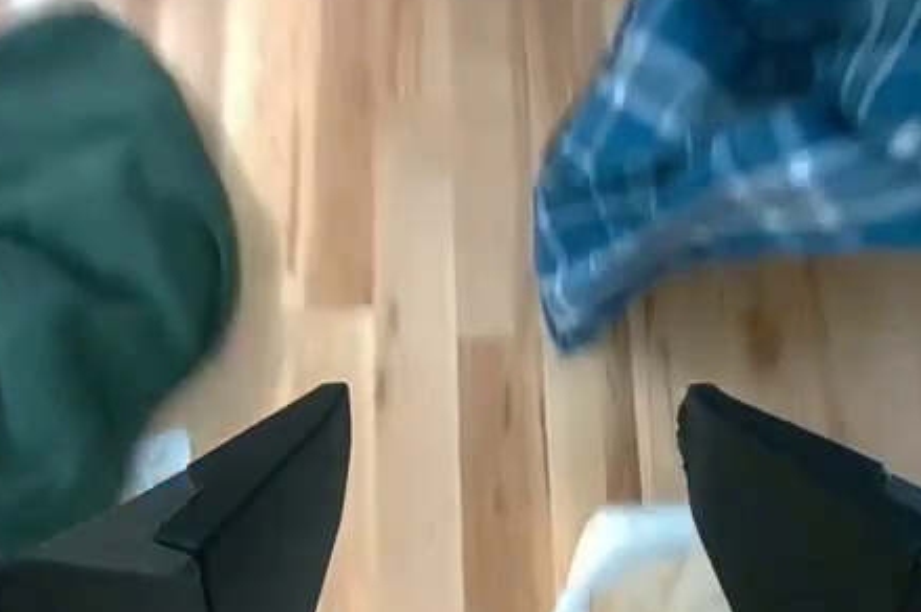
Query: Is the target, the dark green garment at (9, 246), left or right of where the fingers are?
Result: Left
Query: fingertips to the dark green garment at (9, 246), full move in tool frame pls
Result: Left by 24.6 cm / down by 3.7 cm / forward by 24.2 cm
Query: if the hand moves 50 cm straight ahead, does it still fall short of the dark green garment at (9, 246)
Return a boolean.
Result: False
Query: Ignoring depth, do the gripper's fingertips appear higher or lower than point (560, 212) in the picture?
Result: Lower
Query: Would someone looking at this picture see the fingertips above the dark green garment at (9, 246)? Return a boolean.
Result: False
